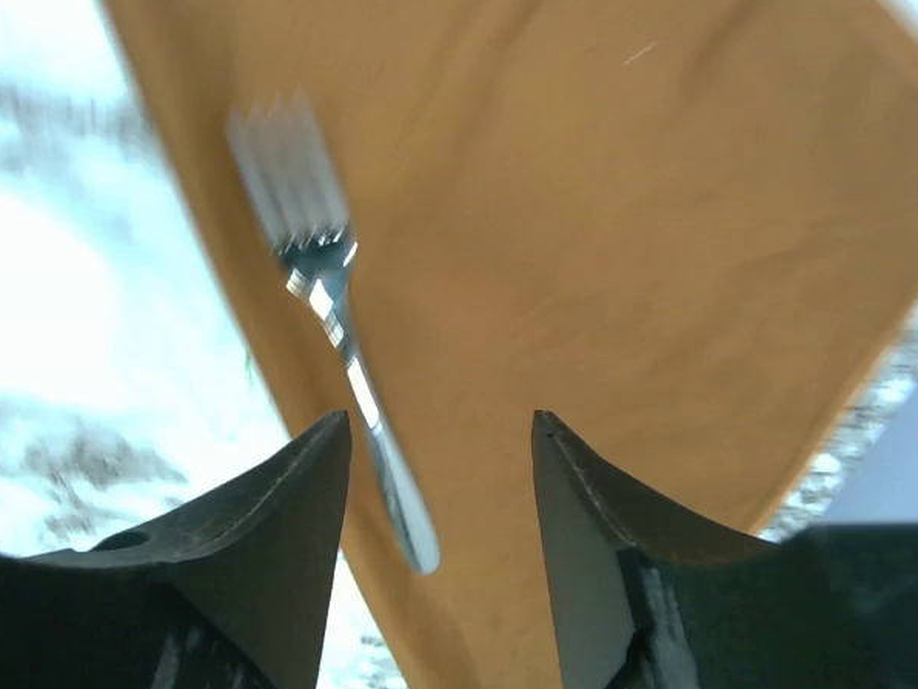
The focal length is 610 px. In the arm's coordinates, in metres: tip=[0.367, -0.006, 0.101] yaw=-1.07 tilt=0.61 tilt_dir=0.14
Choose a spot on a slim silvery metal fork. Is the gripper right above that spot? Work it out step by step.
Slim silvery metal fork: pixel (291, 179)
Going straight down, the gripper lands at: (396, 335)
Offset right in the picture ≈ -0.032 m
Offset up in the picture ≈ 0.056 m
Picture right, in the arm's axes = (cos(yaw), sin(yaw)) = (cos(-1.07), sin(-1.07)) = (0.480, -0.877)
Picture up, in the arm's axes = (-sin(yaw), cos(yaw)) = (0.877, 0.480)
Move = offset right * picture right + offset up * picture up = -0.032 * (0.480, -0.877) + 0.056 * (0.877, 0.480) = (0.034, 0.055) m
Target = tip + move = (0.367, -0.006) + (0.034, 0.055) = (0.401, 0.049) m
Distance to move = sqrt(0.034^2 + 0.055^2) = 0.065 m
Lined up (within 0.02 m)? 0.065 >= 0.02, so no
